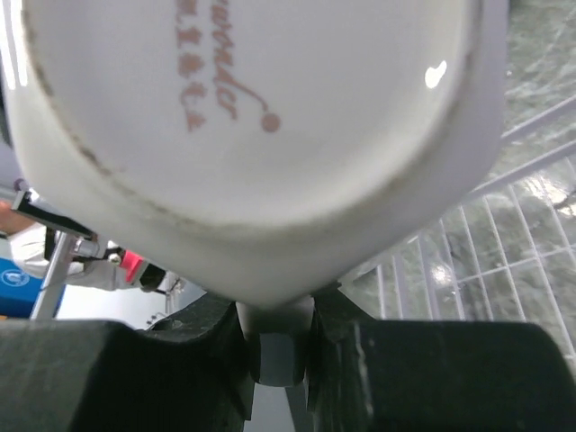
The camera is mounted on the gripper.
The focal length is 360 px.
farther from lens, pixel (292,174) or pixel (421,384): pixel (292,174)
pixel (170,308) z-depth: 44.3 inches
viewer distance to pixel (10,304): 87.3 inches
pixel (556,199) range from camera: 14.2 inches
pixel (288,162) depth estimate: 2.3 inches
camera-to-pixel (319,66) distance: 2.3 inches
